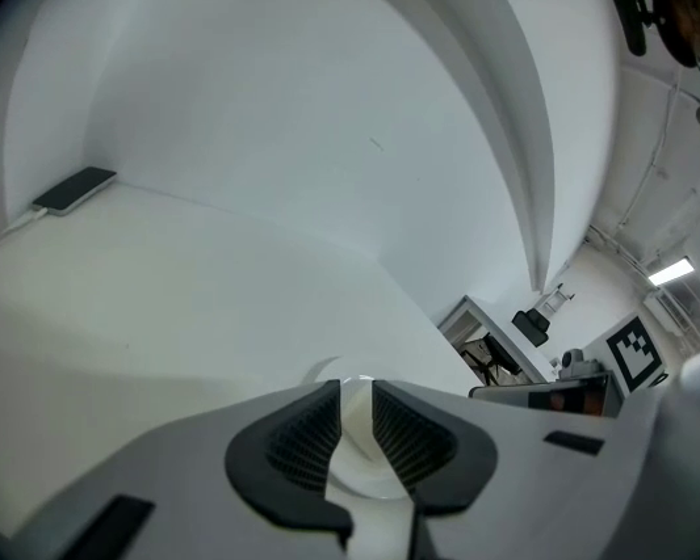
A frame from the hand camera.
deeper of point (504, 255) and the plate at pixel (327, 373): Point (504, 255)
deeper of point (522, 297) and point (441, 319): Point (522, 297)
deeper of point (464, 114) and point (259, 362): Point (464, 114)
deeper of point (365, 244) and point (483, 226): Point (483, 226)
